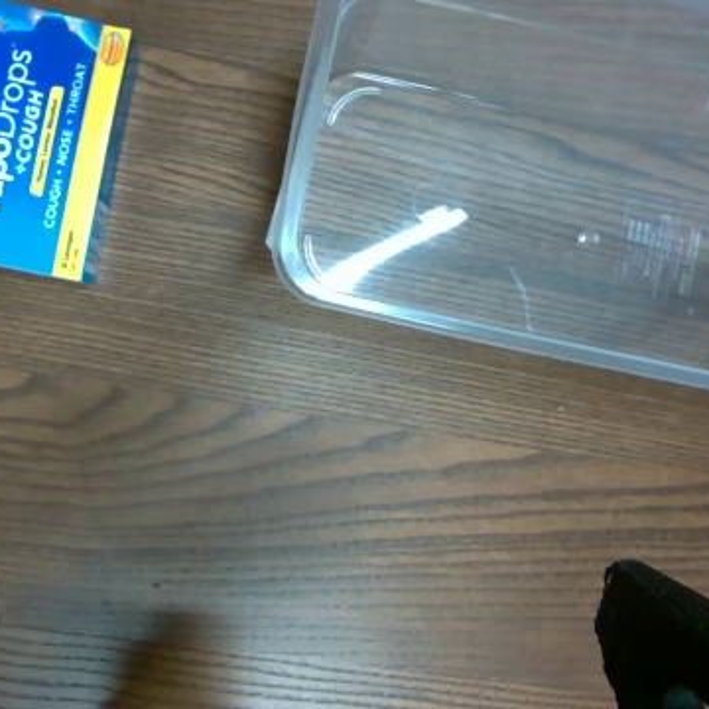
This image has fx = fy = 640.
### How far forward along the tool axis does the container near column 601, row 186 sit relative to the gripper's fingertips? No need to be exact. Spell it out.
ten inches

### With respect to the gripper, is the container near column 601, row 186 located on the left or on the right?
right

